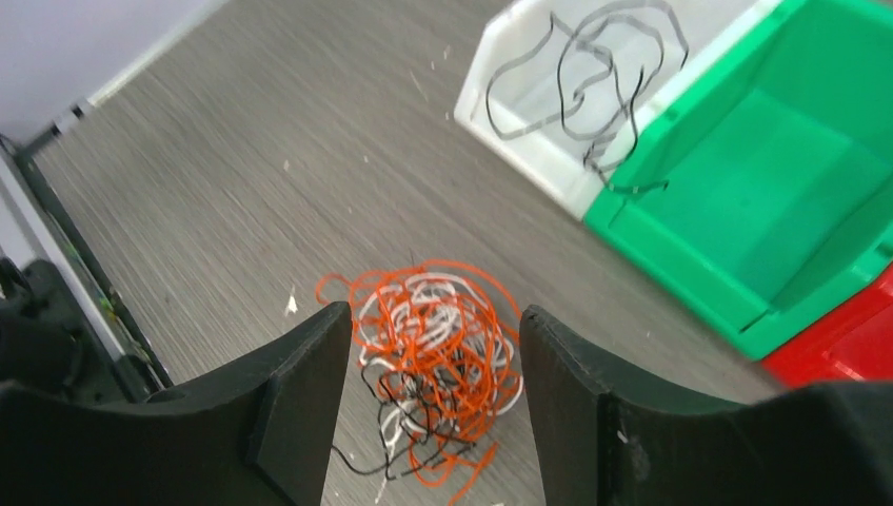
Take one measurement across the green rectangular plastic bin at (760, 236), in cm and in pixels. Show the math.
Actual size ≈ 12.5 cm
Edges: (702, 77), (882, 269)
Apparent size = sqrt((882 - 702)^2 + (269 - 77)^2) = 263 px
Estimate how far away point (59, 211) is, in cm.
41.0
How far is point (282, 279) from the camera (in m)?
0.341
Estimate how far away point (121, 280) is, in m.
0.369
